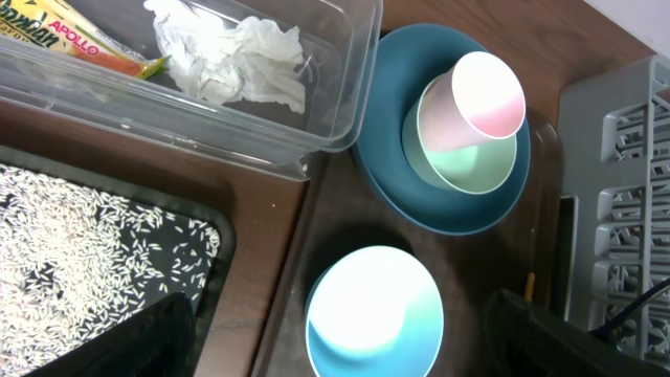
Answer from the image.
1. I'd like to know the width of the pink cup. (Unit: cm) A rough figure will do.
9 centimetres
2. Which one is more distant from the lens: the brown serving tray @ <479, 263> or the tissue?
The brown serving tray
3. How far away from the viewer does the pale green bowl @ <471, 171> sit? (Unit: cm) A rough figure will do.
35 centimetres
